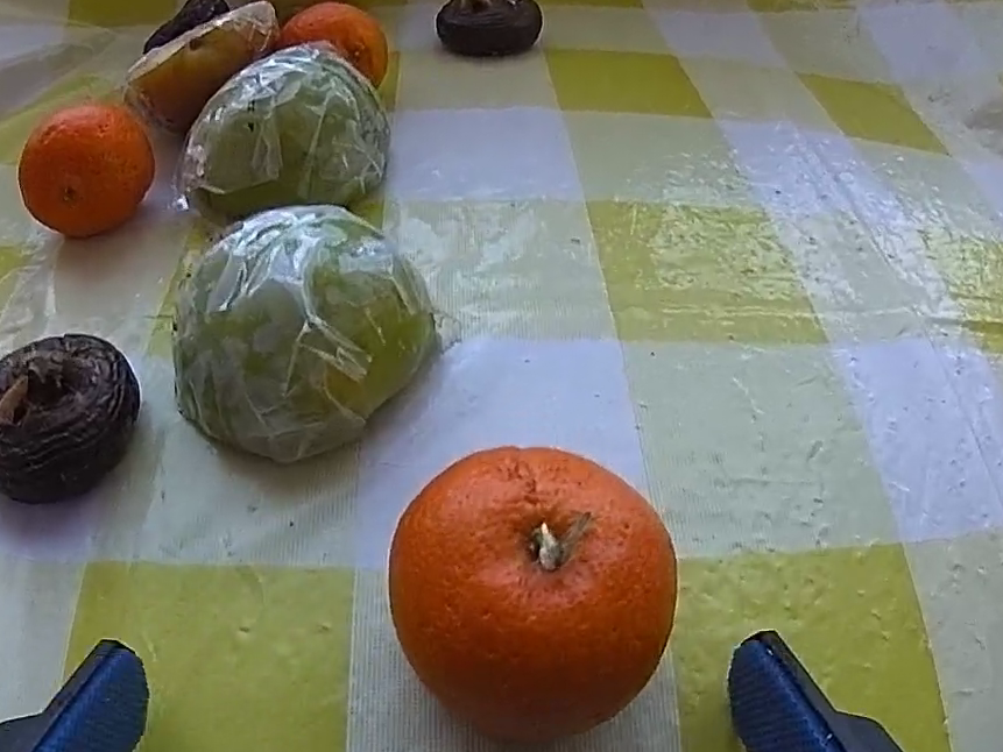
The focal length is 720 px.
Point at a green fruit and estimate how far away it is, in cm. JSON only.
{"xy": [305, 323], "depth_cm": 13.1}
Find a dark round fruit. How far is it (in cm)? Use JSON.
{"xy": [53, 417], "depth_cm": 13.1}
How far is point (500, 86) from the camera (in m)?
0.234
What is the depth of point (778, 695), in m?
0.094
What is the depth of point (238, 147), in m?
0.176
